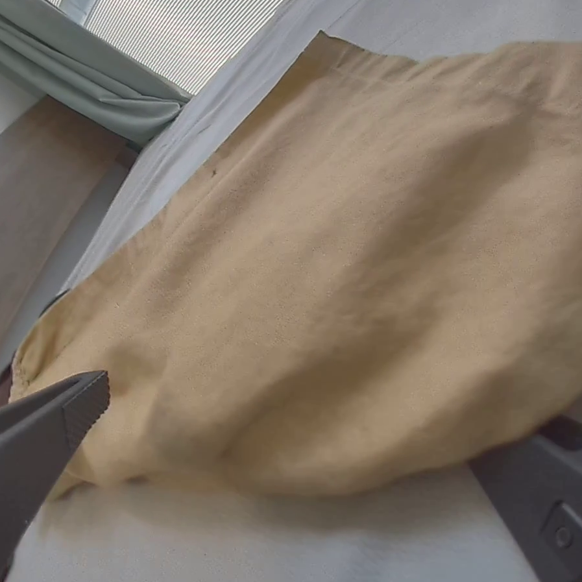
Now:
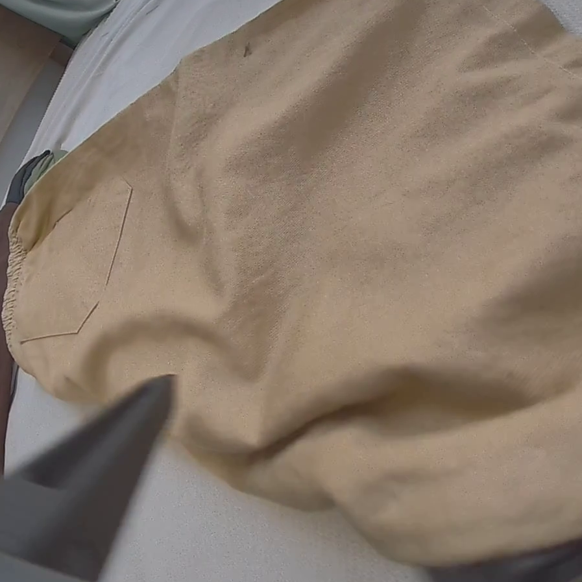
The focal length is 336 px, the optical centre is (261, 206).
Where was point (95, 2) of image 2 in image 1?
[160, 109]
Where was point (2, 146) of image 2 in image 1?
[56, 251]
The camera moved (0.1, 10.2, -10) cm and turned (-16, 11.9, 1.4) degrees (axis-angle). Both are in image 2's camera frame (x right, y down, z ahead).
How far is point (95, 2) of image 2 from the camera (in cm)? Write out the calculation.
Match in image 1: (160, 109)
Lens distortion: too large to triangulate
Depth by eye ≈ 102.0 cm
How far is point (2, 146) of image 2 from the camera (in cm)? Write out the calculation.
Match in image 1: (56, 251)
Lens distortion: too large to triangulate
Depth by eye ≈ 89.4 cm
